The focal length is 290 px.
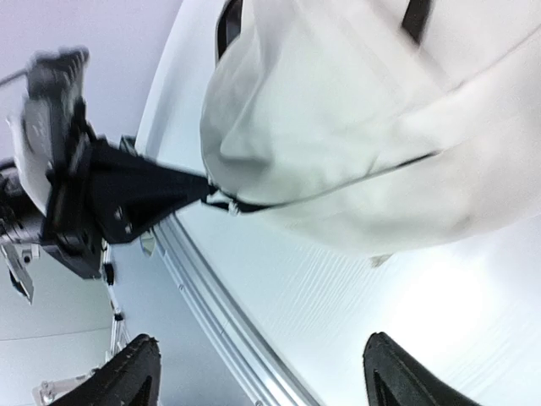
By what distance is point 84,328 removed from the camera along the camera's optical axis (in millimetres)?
1529

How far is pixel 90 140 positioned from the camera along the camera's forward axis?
7.15 inches

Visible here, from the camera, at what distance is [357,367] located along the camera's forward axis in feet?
0.857

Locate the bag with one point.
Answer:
(363, 144)

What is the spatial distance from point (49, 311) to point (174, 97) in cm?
160.9

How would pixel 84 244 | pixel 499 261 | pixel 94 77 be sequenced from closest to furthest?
pixel 84 244 < pixel 499 261 < pixel 94 77

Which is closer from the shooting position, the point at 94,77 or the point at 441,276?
the point at 441,276

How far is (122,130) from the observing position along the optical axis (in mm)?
708

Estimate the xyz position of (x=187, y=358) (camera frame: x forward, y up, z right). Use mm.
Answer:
(499, -299, -150)

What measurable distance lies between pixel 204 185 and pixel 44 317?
6.088ft

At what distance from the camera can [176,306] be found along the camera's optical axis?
0.521 meters

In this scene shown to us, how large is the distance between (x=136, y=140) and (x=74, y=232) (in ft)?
2.193

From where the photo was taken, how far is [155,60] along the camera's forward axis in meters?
0.649

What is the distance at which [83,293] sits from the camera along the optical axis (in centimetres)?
148.4

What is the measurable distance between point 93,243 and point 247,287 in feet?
0.839

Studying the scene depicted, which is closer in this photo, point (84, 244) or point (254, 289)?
point (84, 244)

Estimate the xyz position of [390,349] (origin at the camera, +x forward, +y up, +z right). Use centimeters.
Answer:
(7.7, -4.5, 3.9)

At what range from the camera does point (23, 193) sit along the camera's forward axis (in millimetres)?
153
